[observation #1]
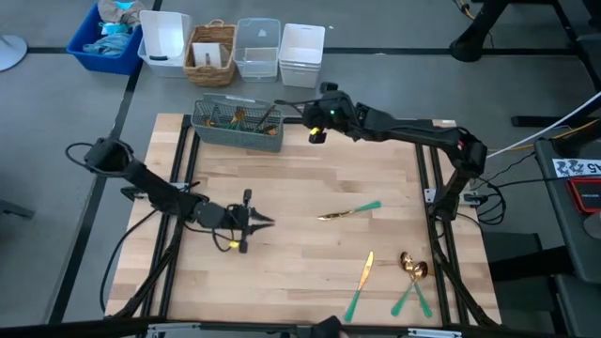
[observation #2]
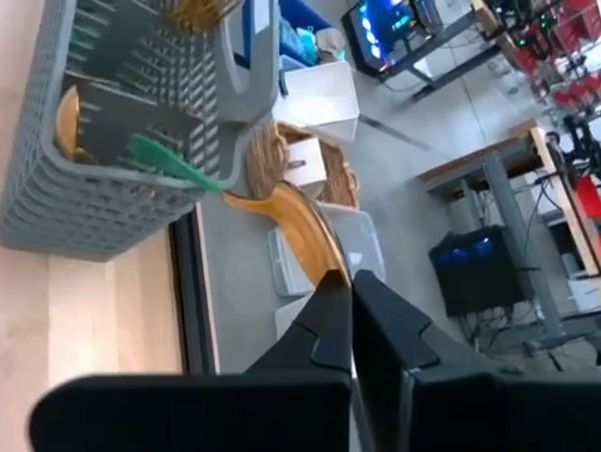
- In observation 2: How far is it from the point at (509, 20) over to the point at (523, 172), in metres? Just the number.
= 1.04
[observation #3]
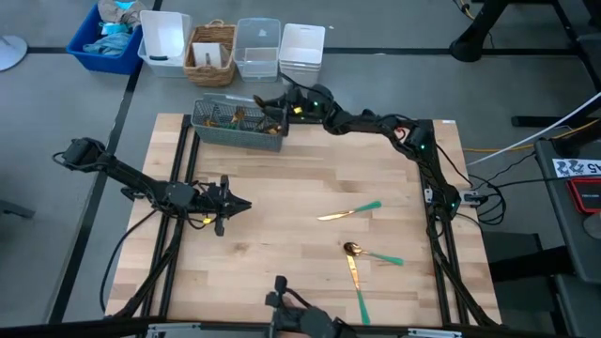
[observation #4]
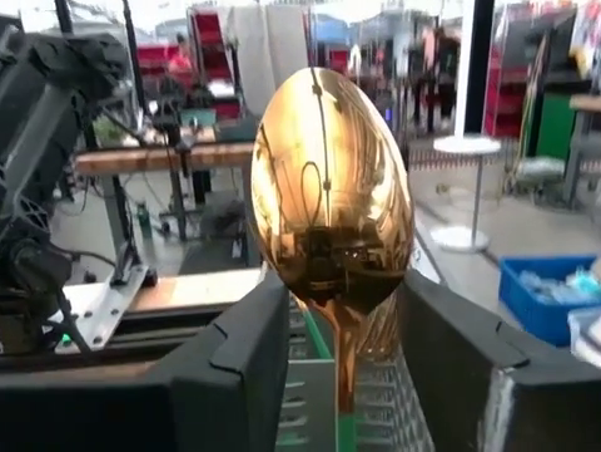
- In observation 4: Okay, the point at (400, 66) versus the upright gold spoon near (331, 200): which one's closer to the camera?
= upright gold spoon near (331, 200)
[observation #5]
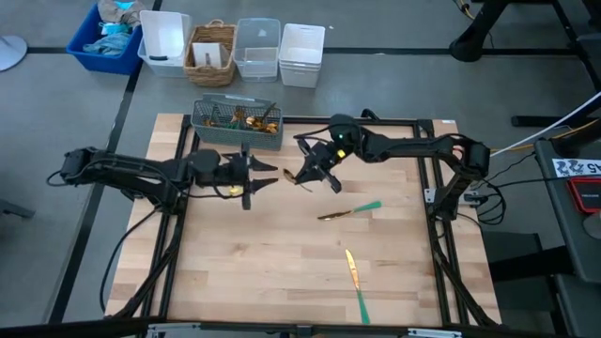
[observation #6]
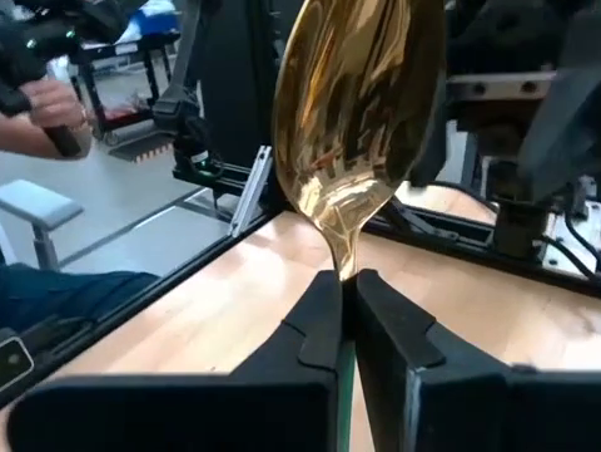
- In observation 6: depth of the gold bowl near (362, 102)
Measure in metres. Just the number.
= 0.09
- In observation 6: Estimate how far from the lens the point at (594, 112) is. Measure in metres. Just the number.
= 0.14
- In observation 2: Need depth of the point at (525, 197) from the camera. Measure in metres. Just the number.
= 2.79
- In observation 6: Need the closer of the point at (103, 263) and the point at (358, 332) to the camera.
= point at (358, 332)
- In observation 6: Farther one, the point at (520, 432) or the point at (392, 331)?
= point at (392, 331)
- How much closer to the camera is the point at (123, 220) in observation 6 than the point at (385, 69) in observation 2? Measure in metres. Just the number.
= 0.47
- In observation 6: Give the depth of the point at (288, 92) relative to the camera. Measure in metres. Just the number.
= 0.09
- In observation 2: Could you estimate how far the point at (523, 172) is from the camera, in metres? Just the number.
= 2.81
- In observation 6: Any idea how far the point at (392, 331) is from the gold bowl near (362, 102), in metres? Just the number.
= 0.05
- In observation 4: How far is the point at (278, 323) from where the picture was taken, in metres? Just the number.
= 0.09
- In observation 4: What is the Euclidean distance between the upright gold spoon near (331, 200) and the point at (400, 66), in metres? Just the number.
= 4.42
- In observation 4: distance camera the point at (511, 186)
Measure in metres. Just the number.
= 3.33
